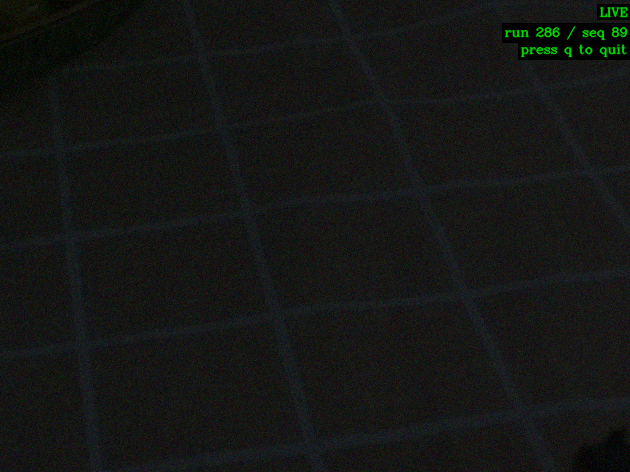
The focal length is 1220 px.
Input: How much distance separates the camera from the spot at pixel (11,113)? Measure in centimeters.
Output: 35.8 centimetres
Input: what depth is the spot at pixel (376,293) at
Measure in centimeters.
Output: 30.5 centimetres
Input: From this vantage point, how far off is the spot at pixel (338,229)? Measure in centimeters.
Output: 32.3 centimetres
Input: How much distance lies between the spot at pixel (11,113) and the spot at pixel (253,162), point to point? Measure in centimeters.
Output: 7.7 centimetres
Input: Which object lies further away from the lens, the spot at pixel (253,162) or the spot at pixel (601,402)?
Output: The spot at pixel (253,162)
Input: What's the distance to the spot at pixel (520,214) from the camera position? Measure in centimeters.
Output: 32.9 centimetres
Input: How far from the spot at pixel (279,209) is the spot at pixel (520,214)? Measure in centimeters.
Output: 6.3 centimetres
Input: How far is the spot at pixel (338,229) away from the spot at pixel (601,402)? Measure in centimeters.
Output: 8.0 centimetres
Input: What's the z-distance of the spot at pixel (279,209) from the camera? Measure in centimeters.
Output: 32.8 centimetres
